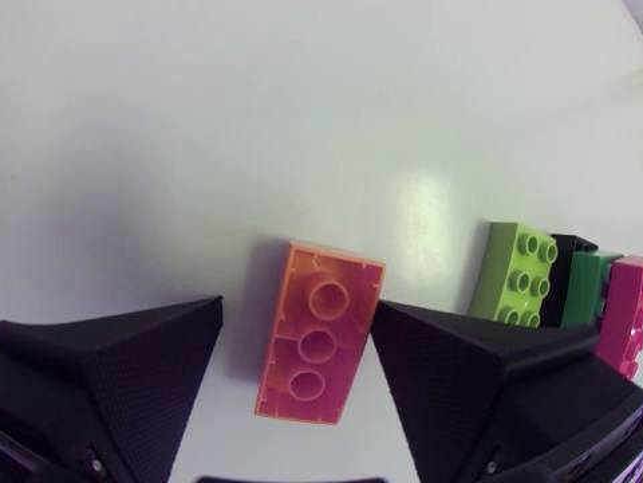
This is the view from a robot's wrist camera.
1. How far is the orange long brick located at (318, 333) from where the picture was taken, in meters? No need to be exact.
0.11 meters.
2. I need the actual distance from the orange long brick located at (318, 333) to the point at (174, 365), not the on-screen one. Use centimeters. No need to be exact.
5 centimeters.
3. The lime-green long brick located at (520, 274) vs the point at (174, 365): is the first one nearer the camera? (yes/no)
No.
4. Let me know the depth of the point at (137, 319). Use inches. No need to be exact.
3 inches.
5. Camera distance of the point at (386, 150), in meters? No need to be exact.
0.12 meters.
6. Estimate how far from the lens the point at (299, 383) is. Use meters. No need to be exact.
0.10 meters.
